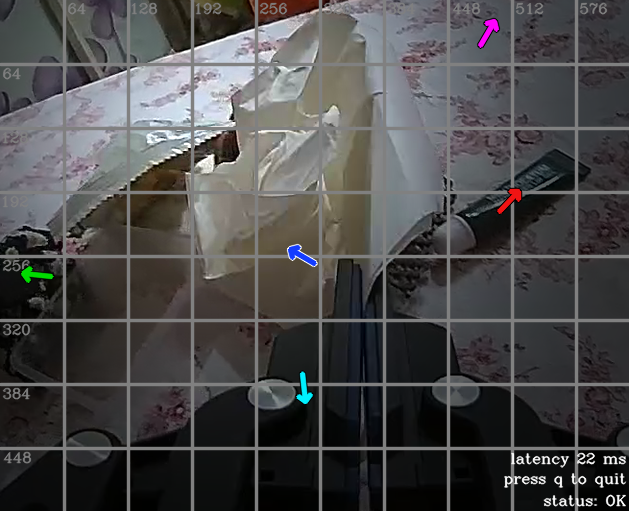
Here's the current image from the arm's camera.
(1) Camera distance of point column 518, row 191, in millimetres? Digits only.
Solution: 235
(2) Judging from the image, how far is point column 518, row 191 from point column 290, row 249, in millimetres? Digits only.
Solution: 131
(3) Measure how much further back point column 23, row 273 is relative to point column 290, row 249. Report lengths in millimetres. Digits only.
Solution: 107
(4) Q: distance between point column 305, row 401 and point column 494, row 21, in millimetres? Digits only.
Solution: 335
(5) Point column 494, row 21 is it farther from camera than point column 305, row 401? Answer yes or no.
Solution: Yes.
